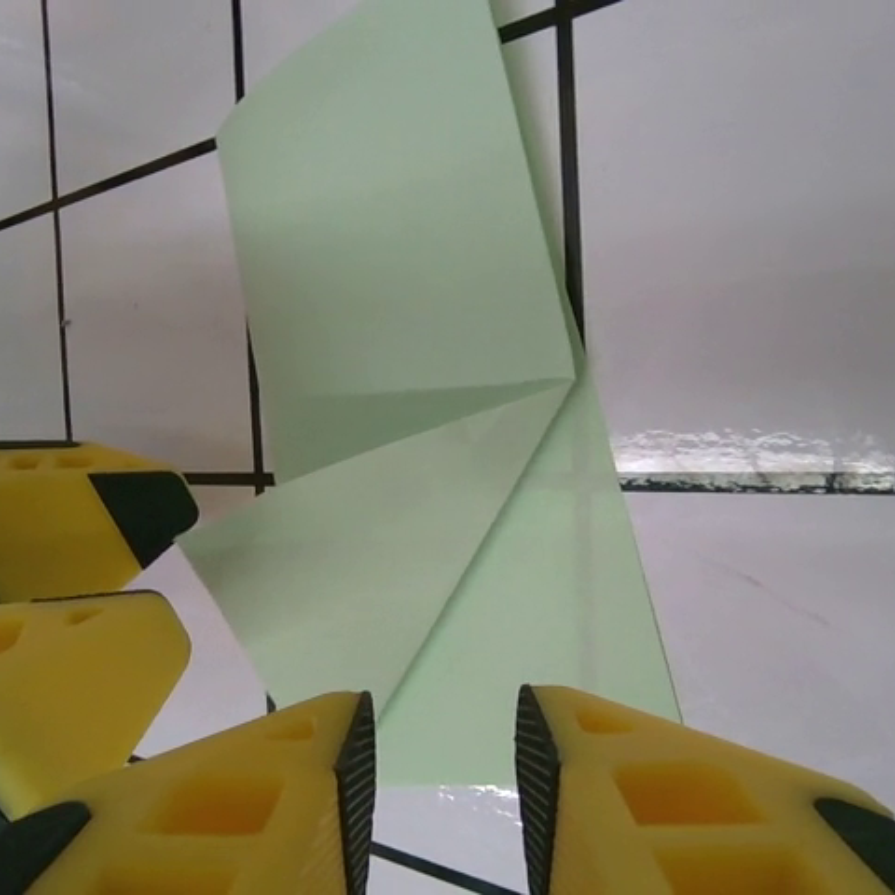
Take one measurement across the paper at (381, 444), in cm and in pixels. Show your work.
Physical size ≈ 19.4 cm
Edges: (278, 69), (475, 781)
Apparent size = sqrt((475 - 278)^2 + (781 - 69)^2) = 739 px
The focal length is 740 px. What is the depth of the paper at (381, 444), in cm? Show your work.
Distance from the camera = focal length * physical size / apparent size = 740 * 19.4 / 739 = 19.4 cm
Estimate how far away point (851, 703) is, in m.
0.133
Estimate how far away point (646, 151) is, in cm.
14.8
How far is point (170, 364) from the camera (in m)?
0.235
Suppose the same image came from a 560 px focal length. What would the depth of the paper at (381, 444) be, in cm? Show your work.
Distance from the camera = focal length * physical size / apparent size = 560 * 19.4 / 739 = 14.7 cm
